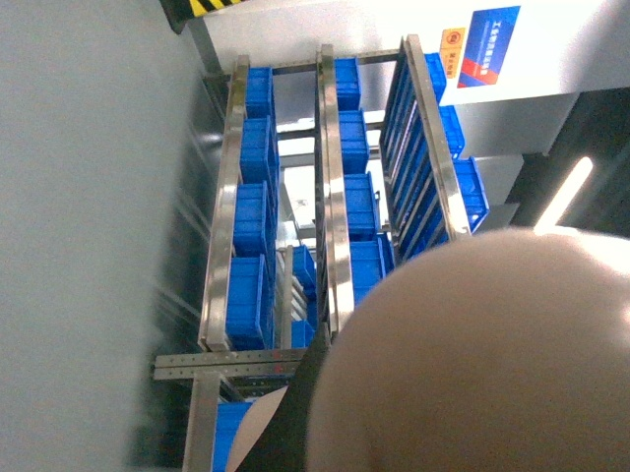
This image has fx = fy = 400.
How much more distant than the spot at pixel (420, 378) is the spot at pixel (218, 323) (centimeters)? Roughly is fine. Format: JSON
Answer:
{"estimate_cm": 162}
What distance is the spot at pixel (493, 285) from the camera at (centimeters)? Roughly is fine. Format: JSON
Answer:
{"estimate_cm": 6}
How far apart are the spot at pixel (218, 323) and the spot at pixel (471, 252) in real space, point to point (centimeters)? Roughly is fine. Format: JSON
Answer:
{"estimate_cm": 171}
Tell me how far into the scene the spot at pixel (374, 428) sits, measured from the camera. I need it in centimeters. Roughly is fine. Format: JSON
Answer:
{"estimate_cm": 6}
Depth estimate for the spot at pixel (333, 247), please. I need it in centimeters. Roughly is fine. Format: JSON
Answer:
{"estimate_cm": 181}
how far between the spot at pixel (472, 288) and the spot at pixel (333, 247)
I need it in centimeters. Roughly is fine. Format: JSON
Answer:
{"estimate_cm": 175}
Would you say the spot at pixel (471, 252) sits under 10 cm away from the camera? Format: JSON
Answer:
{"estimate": true}
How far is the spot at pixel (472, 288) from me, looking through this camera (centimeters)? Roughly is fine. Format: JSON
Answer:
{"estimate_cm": 7}
